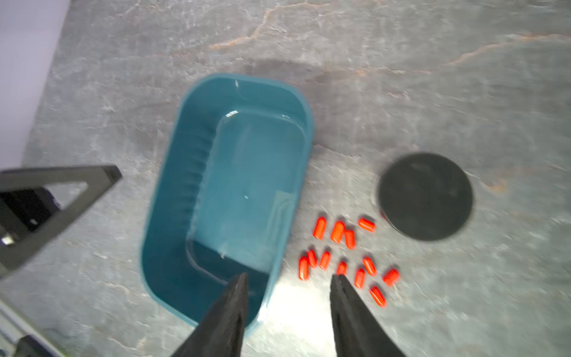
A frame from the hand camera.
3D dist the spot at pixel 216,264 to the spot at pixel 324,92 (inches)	10.0
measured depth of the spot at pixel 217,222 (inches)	10.9
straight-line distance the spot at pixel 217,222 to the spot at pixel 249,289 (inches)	3.6
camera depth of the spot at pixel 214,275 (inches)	10.5
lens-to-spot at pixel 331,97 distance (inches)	10.0
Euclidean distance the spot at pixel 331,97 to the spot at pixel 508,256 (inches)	9.2
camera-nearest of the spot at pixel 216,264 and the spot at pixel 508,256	spot at pixel 508,256
